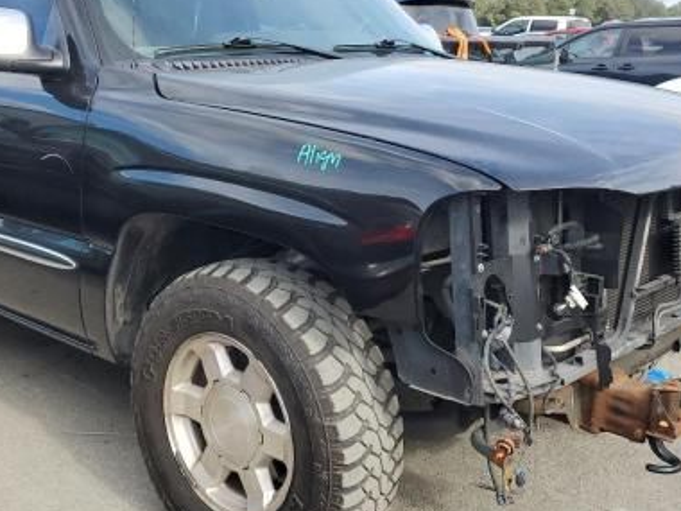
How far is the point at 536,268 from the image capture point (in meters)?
2.52

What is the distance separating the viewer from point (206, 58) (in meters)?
3.19

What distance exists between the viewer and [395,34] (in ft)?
12.9

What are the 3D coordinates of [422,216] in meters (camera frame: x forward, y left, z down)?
(2.33, -0.19, -0.09)

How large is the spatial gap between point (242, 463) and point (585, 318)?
40.1 inches

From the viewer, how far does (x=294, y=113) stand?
2.65 m

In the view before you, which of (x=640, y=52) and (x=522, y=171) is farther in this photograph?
(x=640, y=52)

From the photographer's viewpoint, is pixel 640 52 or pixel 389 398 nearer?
pixel 389 398

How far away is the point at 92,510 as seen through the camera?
10.3 feet

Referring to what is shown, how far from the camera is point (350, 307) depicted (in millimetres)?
2633

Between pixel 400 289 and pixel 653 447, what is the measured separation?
3.12 ft

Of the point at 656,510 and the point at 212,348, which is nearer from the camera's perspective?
the point at 212,348

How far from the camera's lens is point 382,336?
2844 mm

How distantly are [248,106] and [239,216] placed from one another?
12.8 inches

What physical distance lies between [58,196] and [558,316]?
160cm

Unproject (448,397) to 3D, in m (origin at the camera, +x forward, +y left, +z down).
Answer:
(2.45, -0.26, 0.34)

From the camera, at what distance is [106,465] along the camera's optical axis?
3455 mm

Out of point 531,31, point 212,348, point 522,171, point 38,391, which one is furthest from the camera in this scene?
point 531,31

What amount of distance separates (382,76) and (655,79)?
1058 cm

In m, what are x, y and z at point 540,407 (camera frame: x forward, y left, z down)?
(2.59, -0.51, 0.39)

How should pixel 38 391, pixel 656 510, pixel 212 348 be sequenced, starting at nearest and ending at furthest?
pixel 212 348 → pixel 656 510 → pixel 38 391

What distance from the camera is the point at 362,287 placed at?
96.6 inches

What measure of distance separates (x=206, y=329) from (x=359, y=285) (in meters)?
0.50
